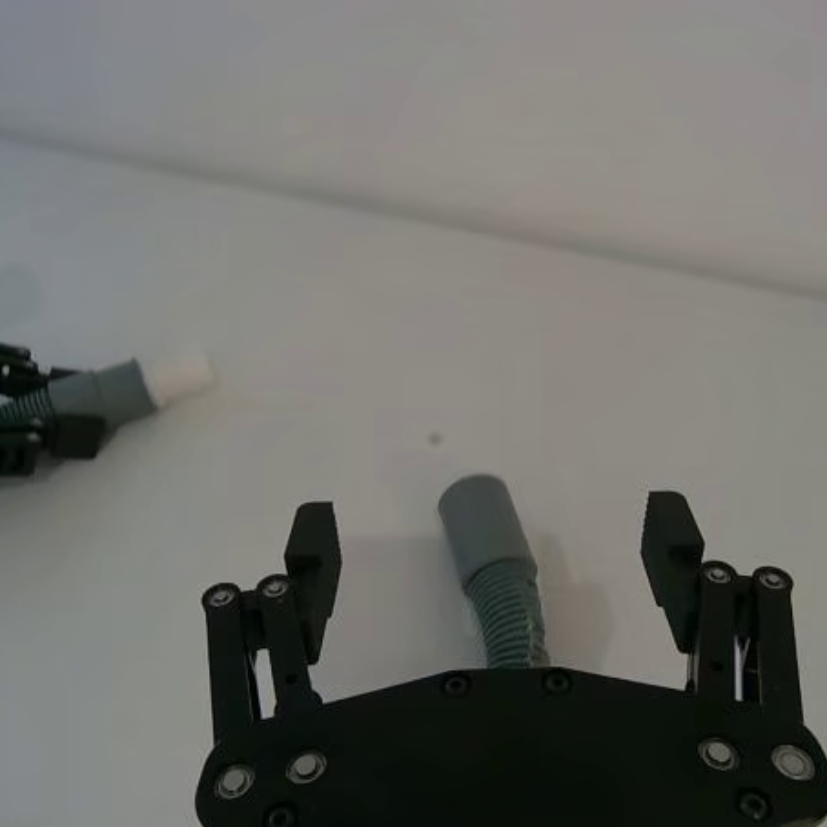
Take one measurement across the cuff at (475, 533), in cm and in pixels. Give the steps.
True size ≈ 2.6 cm
Opposite edges: (448, 543), (517, 520)
Size in pixels = √((517 - 448)² + (543 - 520)²) = 73 px
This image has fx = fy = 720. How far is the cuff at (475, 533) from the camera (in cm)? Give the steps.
Depth = focal length × true size / size in pixels = 720 × 2.6 / 73 = 25.6 cm
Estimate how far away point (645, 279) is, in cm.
40.3
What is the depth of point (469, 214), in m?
0.446
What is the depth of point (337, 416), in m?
0.333
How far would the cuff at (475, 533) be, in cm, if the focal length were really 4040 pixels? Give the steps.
Depth = focal length × true size / size in pixels = 4040 × 2.6 / 73 = 143.9 cm
